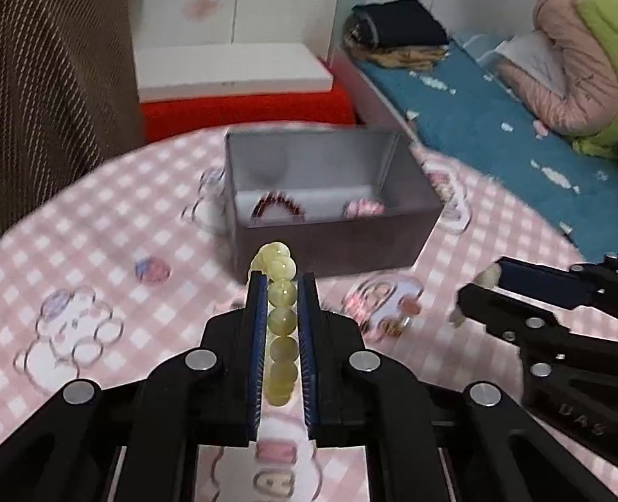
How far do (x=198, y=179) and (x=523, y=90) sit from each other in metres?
1.313

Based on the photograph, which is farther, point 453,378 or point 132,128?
point 132,128

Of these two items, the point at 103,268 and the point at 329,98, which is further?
the point at 329,98

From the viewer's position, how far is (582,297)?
161mm

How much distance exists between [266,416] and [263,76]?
1.078 metres

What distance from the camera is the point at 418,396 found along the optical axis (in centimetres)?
6.8

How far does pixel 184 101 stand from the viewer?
1.034 meters

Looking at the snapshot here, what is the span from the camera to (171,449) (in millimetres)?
54

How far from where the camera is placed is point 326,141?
1.000 feet

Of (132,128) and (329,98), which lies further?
(329,98)

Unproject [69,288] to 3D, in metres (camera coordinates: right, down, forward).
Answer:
(-0.171, 0.034, 0.246)

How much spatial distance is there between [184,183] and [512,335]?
284 mm

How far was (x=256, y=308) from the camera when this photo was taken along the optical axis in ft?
0.336

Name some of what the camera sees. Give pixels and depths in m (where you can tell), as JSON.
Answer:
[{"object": "grey box", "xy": [331, 234], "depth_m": 0.249}, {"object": "pale yellow bead bracelet", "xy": [282, 324]}]

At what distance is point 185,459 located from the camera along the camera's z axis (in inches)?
2.11

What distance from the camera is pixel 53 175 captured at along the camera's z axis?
1.874ft

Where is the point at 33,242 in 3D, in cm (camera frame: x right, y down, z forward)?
(-22.0, 0.2, 26.2)

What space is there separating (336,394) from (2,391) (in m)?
0.239
